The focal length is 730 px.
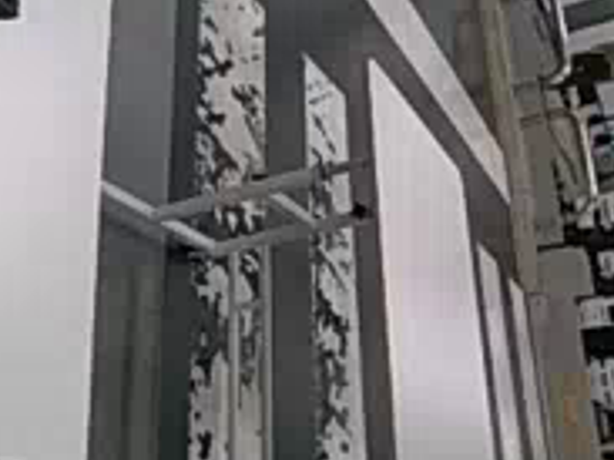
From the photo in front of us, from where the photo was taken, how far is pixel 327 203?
296.0 centimetres

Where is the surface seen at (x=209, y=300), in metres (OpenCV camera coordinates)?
(-0.274, 0.198, 2.045)

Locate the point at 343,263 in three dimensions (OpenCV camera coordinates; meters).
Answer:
(0.148, 0.137, 2.961)

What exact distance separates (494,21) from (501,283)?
8.746ft

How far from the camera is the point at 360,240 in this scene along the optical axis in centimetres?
316.2

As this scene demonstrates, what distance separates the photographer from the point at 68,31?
2.039 ft

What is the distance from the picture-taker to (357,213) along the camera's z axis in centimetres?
178.4

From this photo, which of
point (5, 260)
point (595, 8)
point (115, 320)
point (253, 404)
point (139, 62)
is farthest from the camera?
point (595, 8)

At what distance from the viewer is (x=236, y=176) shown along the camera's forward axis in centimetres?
231.6

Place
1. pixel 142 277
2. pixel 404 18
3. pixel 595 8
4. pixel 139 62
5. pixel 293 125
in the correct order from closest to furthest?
pixel 142 277 < pixel 139 62 < pixel 293 125 < pixel 404 18 < pixel 595 8

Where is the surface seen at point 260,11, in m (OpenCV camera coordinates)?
(-0.175, -0.809, 2.705)

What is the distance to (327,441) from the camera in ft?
8.27

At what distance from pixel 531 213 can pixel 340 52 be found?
12.165ft

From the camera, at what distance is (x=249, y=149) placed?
7.962 ft

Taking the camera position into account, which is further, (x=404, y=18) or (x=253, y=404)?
(x=404, y=18)

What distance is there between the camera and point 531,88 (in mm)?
7161

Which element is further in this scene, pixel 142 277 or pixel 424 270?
pixel 142 277

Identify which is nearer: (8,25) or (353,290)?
(8,25)

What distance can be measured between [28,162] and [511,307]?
18.081 ft

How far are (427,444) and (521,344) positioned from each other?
15.792 ft

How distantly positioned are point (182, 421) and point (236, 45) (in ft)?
4.25

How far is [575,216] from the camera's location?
23.309ft

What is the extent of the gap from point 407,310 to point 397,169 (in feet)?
0.91
